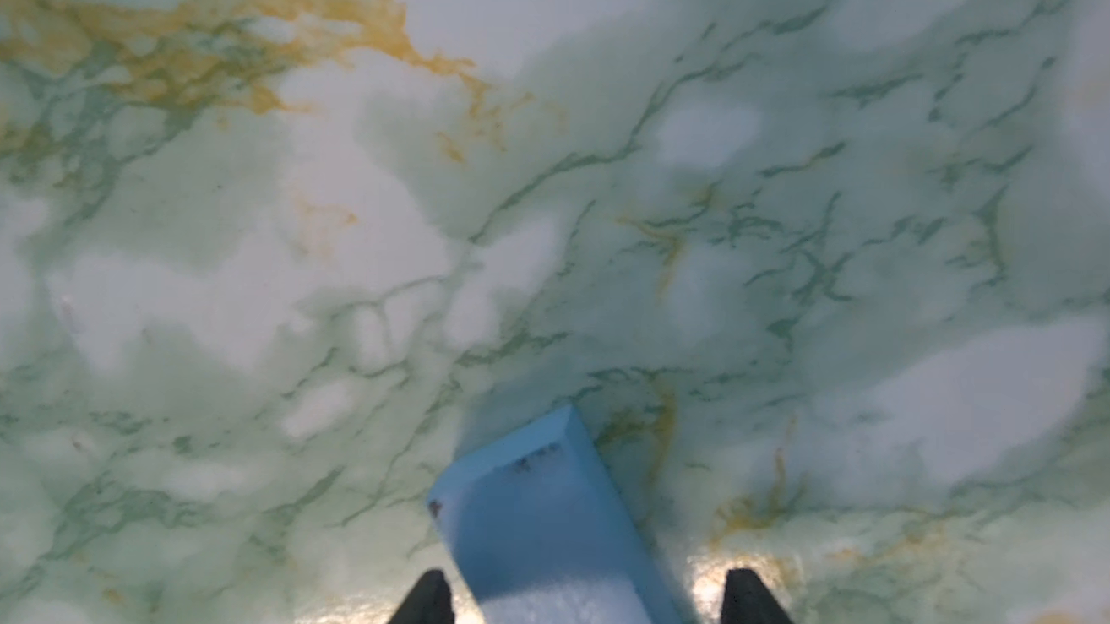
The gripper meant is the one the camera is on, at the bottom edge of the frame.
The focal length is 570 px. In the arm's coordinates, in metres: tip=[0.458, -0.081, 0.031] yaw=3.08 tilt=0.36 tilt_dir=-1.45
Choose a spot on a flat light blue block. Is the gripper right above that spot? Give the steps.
Flat light blue block: at (547, 512)
Where the gripper would land: (576, 602)
Gap right in the image ≈ -0.004 m
Gap up in the image ≈ 0.015 m
Image right, in the arm's axes = (cos(yaw), sin(yaw)) = (cos(3.08), sin(3.08)) = (-0.998, 0.062)
Image up, in the arm's axes = (-sin(yaw), cos(yaw)) = (-0.062, -0.998)
Move = gap right · image right + gap up · image up = -0.004 · (-0.998, 0.062) + 0.015 · (-0.062, -0.998) = (0.003, -0.015) m
New position = tip + move = (0.458, -0.081) + (0.003, -0.015) = (0.461, -0.096) m
Length of the move = √(0.003² + (-0.015)²) = 0.015 m
Lined up (within 0.02 m)? 0.015 < 0.02, so yes
